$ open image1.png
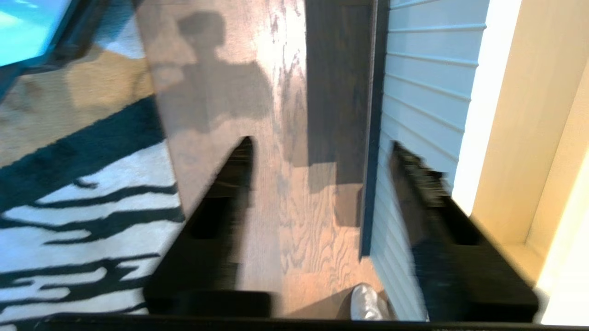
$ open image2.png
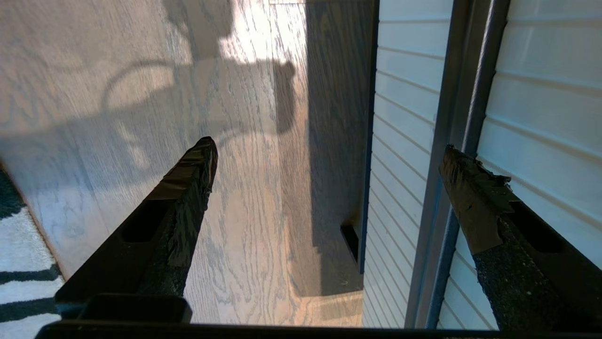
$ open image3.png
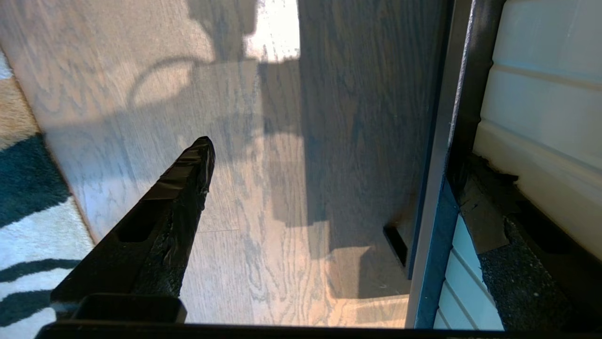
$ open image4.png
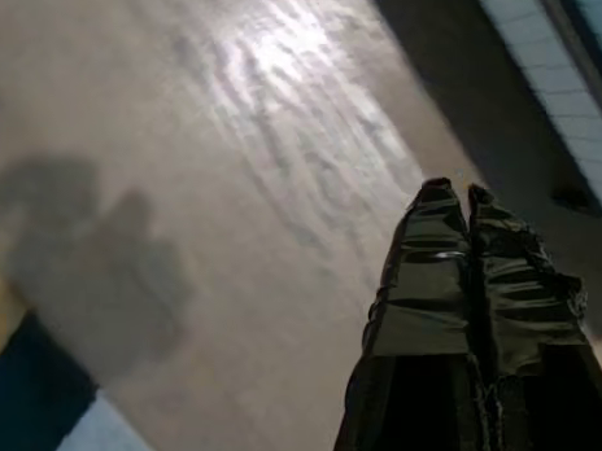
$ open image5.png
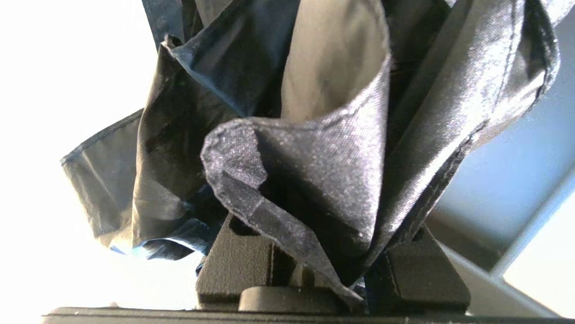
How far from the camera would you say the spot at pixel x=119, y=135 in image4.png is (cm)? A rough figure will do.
75 cm
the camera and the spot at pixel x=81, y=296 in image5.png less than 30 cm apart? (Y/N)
N
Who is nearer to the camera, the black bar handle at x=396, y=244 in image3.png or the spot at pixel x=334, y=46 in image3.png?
The spot at pixel x=334, y=46 in image3.png
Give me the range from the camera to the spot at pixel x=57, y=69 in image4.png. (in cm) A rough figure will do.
74 cm
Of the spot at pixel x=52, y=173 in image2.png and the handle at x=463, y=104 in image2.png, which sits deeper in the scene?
The spot at pixel x=52, y=173 in image2.png
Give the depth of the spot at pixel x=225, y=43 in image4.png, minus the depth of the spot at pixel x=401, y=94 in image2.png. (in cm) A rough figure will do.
50 cm
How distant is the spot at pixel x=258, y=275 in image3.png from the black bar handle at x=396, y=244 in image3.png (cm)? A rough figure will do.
23 cm
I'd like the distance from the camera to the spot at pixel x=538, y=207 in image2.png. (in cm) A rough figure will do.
13 cm
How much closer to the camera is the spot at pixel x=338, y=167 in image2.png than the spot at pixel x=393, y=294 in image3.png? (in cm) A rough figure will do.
9 cm
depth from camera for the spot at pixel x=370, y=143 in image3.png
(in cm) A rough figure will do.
43 cm
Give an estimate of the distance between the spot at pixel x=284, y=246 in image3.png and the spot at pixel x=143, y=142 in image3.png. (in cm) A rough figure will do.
26 cm
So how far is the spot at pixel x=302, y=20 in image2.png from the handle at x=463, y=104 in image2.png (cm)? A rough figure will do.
29 cm
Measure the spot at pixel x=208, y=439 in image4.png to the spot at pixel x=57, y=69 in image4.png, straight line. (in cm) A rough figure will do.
35 cm
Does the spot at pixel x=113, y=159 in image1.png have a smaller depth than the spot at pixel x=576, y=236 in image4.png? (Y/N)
Y
